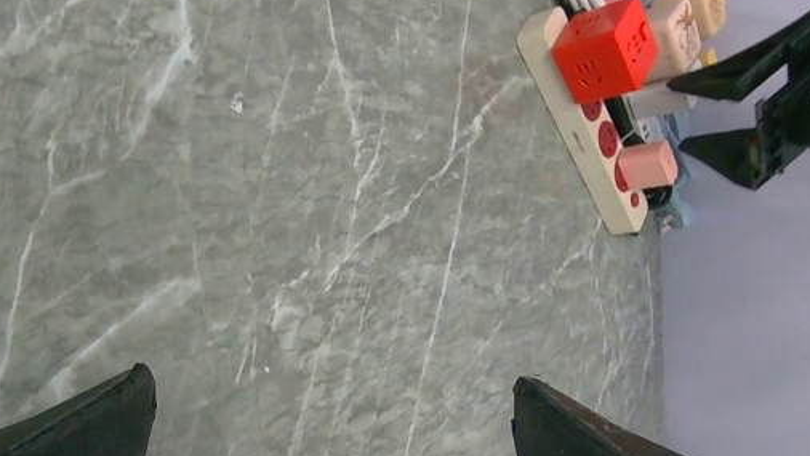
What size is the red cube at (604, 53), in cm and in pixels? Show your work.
True size ≈ 8.2 cm
Opposite edges: (559, 69), (654, 36)
Apparent size = sqrt((654 - 559)^2 + (69 - 36)^2) = 101 px
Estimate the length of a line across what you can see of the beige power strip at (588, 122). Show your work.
True size ≈ 5.0 cm
Opposite edges: (563, 134), (608, 114)
Apparent size = sqrt((608 - 563)^2 + (134 - 114)^2) = 49 px
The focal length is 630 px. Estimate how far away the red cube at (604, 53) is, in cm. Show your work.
Depth = focal length * true size / apparent size = 630 * 8.2 / 101 = 51.1 cm
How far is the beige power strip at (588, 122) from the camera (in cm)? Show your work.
Depth = focal length * true size / apparent size = 630 * 5.0 / 49 = 64.3 cm
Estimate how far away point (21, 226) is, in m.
0.294
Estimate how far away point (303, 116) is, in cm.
40.4
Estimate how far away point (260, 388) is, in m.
0.384
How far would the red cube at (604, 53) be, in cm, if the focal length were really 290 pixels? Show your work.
Depth = focal length * true size / apparent size = 290 * 8.2 / 101 = 23.5 cm
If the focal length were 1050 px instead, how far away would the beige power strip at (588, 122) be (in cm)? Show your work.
Depth = focal length * true size / apparent size = 1050 * 5.0 / 49 = 107.1 cm
